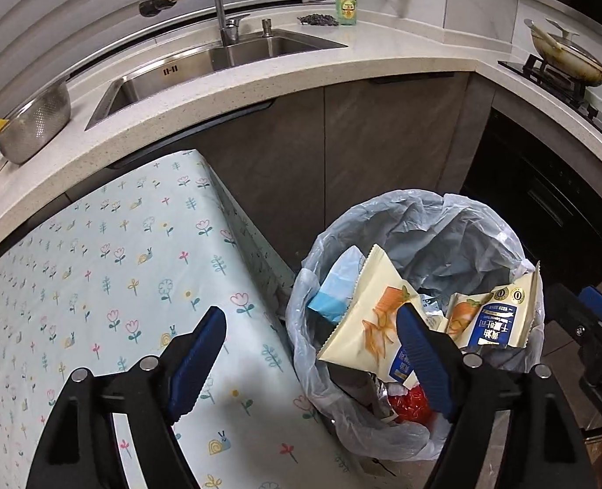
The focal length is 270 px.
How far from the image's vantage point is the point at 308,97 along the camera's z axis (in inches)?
17.17

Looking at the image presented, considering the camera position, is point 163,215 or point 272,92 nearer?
point 163,215

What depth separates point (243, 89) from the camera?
0.361 metres

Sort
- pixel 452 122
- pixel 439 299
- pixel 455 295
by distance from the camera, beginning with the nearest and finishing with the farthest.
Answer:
pixel 455 295, pixel 439 299, pixel 452 122

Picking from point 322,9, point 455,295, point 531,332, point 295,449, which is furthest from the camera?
point 322,9

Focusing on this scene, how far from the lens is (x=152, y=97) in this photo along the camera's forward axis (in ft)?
1.224

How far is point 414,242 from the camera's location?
11.51 inches

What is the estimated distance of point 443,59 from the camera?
1.534ft

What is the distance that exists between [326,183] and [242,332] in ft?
1.628

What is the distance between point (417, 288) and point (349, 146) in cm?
35.5

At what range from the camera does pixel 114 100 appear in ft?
1.582

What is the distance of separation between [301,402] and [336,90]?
1.624 ft

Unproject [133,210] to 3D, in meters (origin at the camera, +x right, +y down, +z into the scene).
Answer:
(-0.216, -0.041, 0.297)

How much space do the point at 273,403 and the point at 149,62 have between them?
954 mm

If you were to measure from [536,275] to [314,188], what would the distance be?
0.515 metres

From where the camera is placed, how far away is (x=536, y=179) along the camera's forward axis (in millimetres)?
530

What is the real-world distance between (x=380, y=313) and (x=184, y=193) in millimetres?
256

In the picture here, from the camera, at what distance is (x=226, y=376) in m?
0.180

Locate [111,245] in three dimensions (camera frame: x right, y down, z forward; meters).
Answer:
(-0.226, 0.004, 0.265)

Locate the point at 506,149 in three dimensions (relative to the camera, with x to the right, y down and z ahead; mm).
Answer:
(600, -274, 586)

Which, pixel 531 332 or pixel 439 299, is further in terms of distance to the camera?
pixel 439 299

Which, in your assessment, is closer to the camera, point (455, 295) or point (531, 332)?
point (531, 332)

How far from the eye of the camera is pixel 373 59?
0.413m
